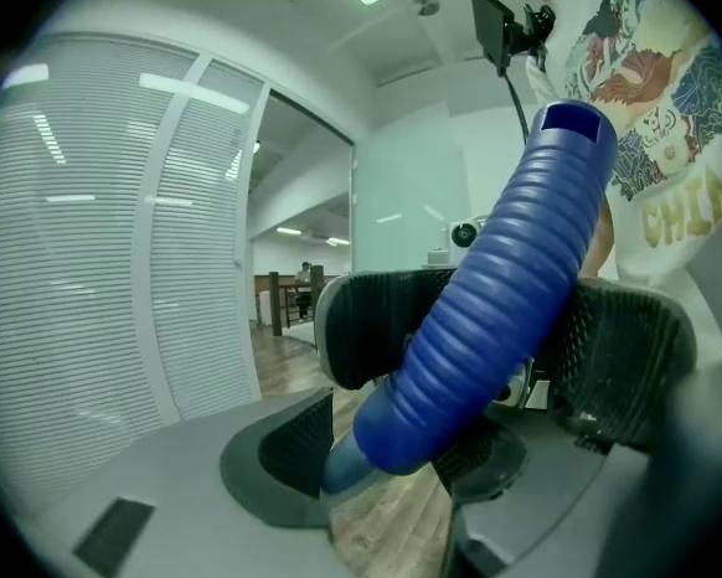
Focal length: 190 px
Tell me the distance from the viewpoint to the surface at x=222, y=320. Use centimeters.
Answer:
Around 84.0 cm.
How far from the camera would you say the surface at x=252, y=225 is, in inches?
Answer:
159.5 in.
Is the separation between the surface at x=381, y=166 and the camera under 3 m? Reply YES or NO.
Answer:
YES
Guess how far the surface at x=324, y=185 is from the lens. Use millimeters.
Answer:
2547 mm from the camera.
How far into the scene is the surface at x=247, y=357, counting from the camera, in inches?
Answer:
Looks like 36.5 in.
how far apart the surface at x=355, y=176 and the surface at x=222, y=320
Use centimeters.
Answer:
Roughly 157.8 cm in a straight line.
